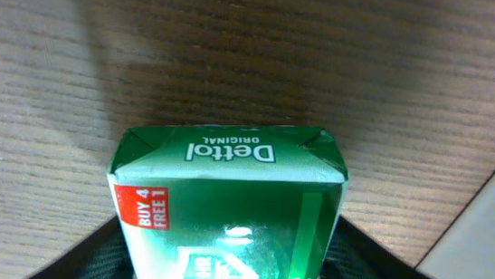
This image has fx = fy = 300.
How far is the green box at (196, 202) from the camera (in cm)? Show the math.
Actual size ≈ 5.1 cm
Opposite edges: (115, 202), (341, 202)
Size in the image = 341 - 115 = 226 px
Depth = focal length × actual size / size in the image = 300 × 5.1 / 226 = 6.8 cm
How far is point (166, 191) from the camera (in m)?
0.064
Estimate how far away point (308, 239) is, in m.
0.069
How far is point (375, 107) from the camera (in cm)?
8.4
